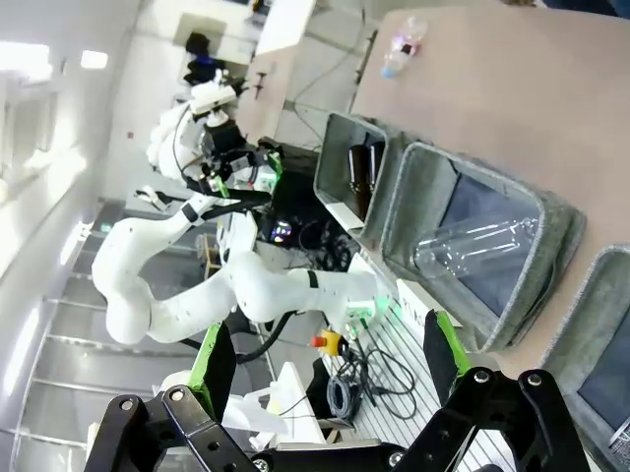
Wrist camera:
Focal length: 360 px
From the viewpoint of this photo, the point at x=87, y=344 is 263.5cm away.
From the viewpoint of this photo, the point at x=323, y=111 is 191.2cm away.
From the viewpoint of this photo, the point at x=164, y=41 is 429.6cm away.
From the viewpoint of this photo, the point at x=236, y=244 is 205.9cm away.
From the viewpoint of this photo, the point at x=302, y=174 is 197.6cm away.
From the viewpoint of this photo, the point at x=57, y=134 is 265.5cm away.
